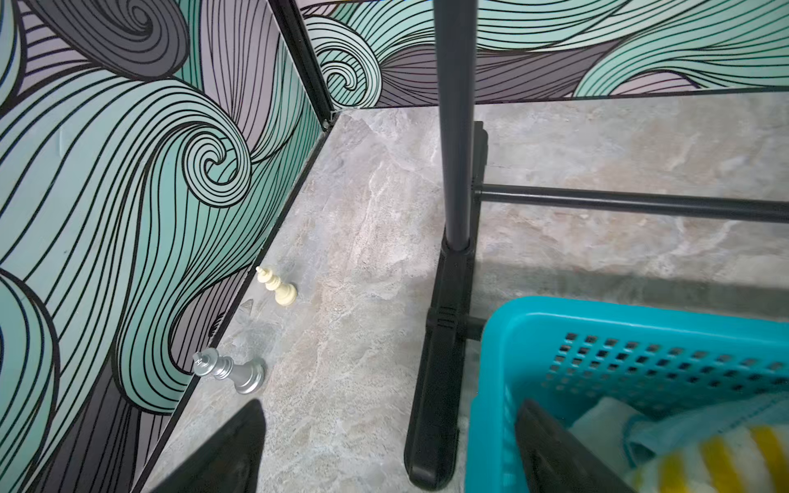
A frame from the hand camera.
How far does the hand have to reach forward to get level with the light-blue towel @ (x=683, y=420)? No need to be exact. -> 42 millimeters
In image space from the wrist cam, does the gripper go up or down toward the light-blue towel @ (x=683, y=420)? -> Down
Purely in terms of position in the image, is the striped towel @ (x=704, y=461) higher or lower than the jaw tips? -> Lower
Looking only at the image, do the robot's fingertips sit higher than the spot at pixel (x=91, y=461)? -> Yes
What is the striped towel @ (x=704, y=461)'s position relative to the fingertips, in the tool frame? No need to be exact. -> 134 millimeters to the right, 39 millimeters down, 4 millimeters forward
